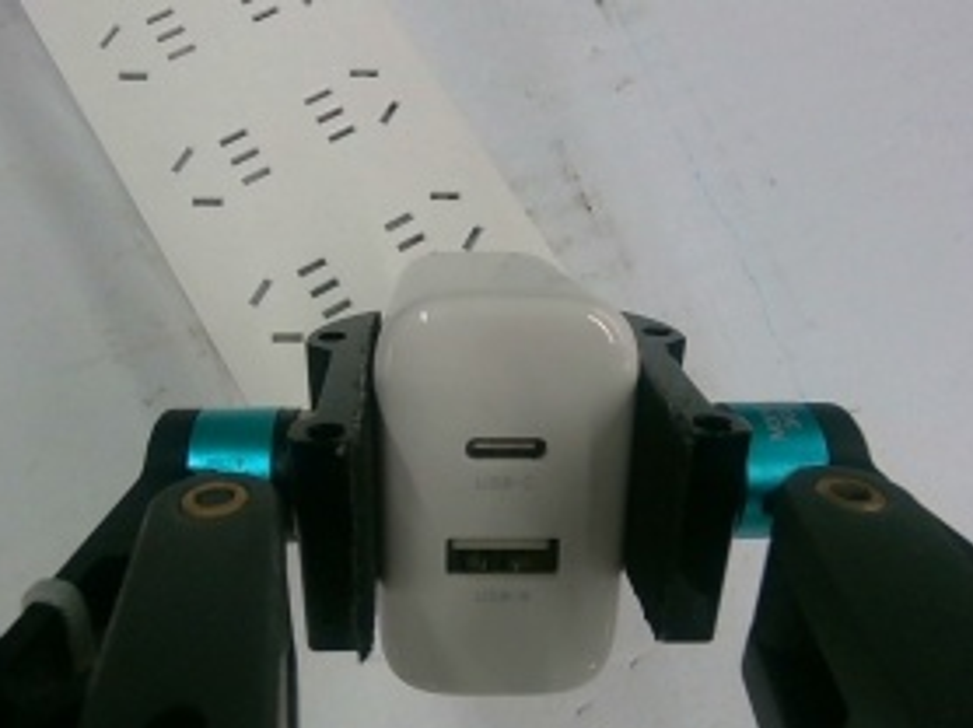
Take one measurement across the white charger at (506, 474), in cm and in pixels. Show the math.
Physical size ≈ 3.0 cm
Edge pixels: (386, 474), (624, 474)
Size in pixels = 624 - 386 = 238 px
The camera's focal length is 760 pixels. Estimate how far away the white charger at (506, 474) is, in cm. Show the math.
Depth = focal length × physical size / size in pixels = 760 × 3.0 / 238 = 9.6 cm
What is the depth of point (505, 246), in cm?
19.5
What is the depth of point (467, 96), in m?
0.239
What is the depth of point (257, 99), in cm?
20.1
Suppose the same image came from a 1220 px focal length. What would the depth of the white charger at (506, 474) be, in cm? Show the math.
Depth = focal length × physical size / size in pixels = 1220 × 3.0 / 238 = 15.4 cm
